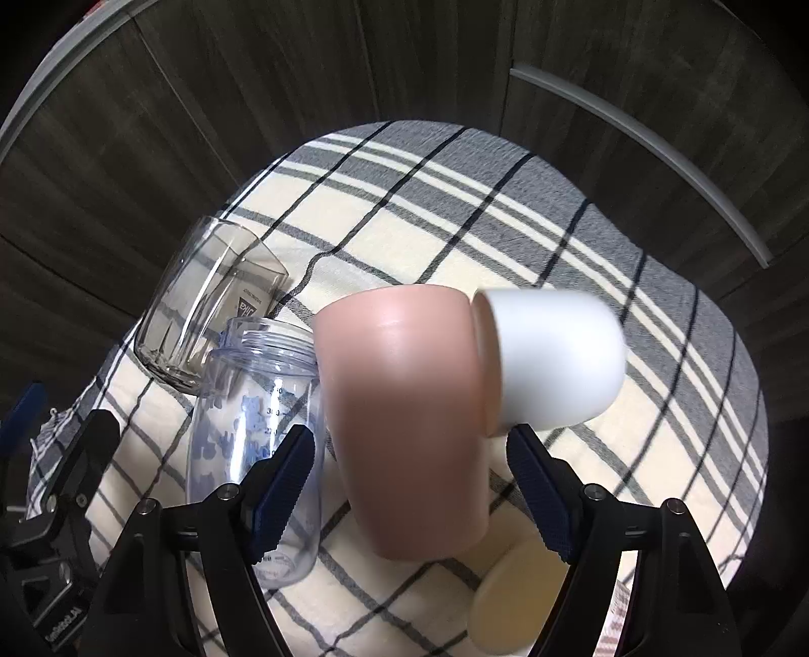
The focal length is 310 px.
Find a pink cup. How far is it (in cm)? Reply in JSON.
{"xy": [397, 352], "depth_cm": 10.5}
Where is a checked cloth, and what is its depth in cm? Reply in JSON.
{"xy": [403, 201], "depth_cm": 21.0}
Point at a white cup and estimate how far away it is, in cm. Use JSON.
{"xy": [551, 347], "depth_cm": 10.7}
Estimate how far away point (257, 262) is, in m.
0.165
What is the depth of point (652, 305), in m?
0.173
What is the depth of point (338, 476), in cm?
16.3
